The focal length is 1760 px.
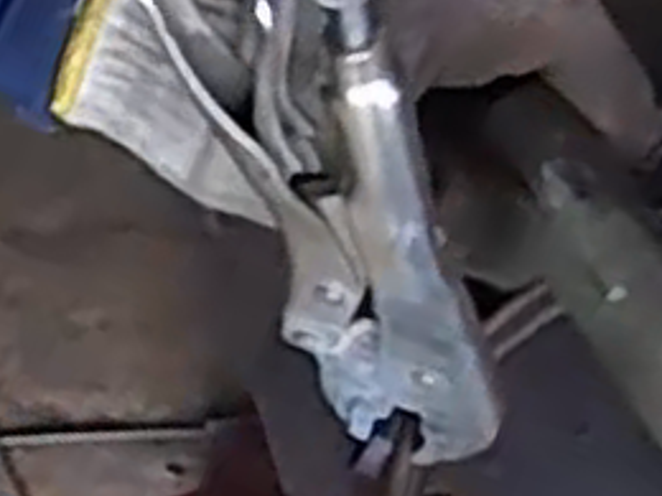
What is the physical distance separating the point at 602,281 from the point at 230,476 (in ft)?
1.885

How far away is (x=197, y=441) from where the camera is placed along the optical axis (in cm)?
132.3

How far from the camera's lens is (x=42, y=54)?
0.433 m

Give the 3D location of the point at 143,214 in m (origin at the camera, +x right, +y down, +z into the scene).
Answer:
(-0.147, -0.026, 1.383)

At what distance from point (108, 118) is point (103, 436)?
0.893m

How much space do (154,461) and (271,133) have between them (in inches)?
39.42

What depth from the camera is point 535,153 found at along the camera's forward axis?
0.449m

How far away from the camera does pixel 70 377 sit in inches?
52.58

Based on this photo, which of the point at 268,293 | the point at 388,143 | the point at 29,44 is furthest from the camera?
the point at 268,293

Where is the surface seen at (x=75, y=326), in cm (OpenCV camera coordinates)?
(-19.7, 6.1, 135.0)

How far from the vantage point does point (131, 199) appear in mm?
1387

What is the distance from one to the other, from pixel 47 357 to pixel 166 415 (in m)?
0.105

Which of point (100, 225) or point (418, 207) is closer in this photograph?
point (418, 207)

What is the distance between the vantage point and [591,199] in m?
0.446

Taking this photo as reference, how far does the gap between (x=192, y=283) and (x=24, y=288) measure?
13.2 cm

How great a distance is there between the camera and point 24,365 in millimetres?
1340

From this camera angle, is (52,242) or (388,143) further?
(52,242)

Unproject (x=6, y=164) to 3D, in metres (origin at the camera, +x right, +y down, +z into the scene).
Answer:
(-0.261, -0.068, 1.406)

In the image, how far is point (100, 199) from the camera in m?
1.393

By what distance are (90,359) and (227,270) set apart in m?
0.126

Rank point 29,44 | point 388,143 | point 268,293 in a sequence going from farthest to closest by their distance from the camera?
point 268,293
point 29,44
point 388,143

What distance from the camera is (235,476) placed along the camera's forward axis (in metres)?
0.986

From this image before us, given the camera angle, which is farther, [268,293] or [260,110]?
[268,293]
